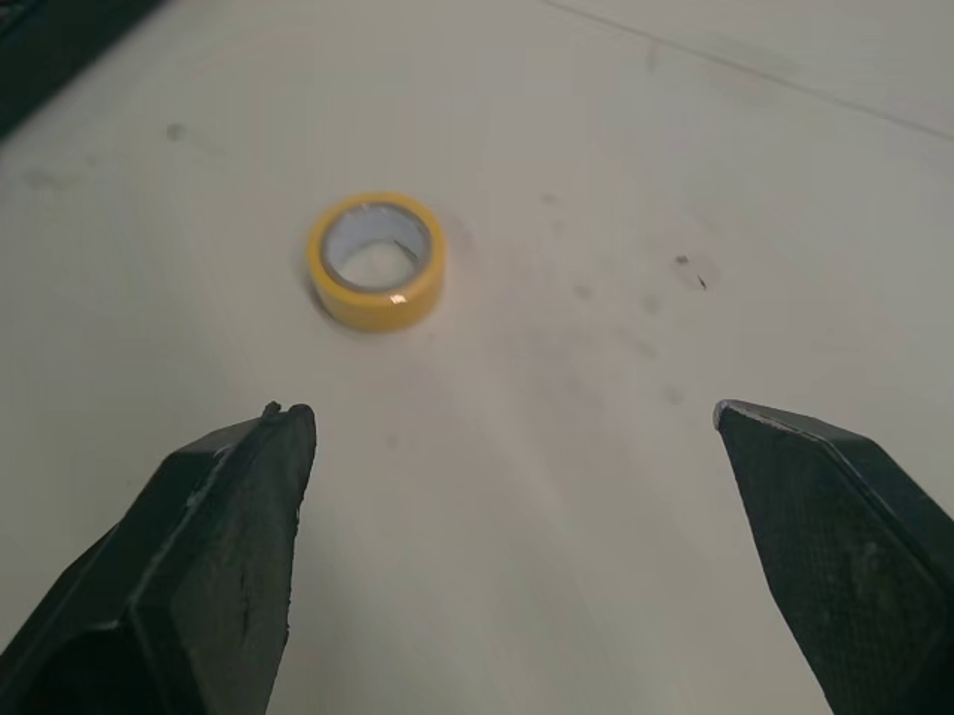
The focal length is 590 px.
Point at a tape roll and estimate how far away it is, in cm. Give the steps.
Pixel: (385, 216)
Edges: (376, 192), (376, 331)
Span in the image = 331 - 192 = 139 px
Real span ≈ 5.0 cm
Depth = focal length * real span / span in the image = 590 * 5.0 / 139 = 21.2 cm
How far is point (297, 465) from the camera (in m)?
0.093
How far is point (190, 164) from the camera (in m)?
0.226
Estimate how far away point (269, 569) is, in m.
0.076
